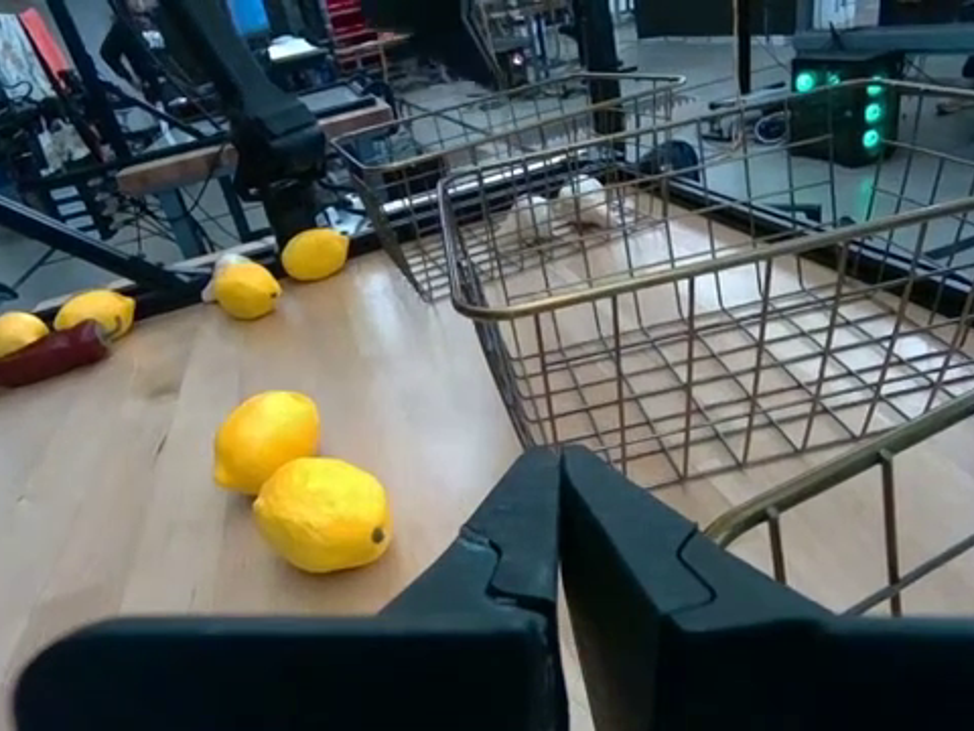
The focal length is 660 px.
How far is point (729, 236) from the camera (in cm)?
53.9
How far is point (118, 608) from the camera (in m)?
0.311
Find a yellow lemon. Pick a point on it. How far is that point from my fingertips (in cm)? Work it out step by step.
Where the fingertips would meet: at (552, 478), depth ≈ 10.9 cm
Yellow lemon: at (321, 514), depth ≈ 28.5 cm
Ahead = object depth − fingertip depth = 28.5 − 10.9 = 17.6 cm
Right of the fingertips ≈ -8.3 cm
Down from the fingertips ≈ 4.6 cm
Straight-line distance = √(ahead² + right² + down²) = √(17.6² + (-8.3)² + 4.6²) = 20.0 cm
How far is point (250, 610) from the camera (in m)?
0.293
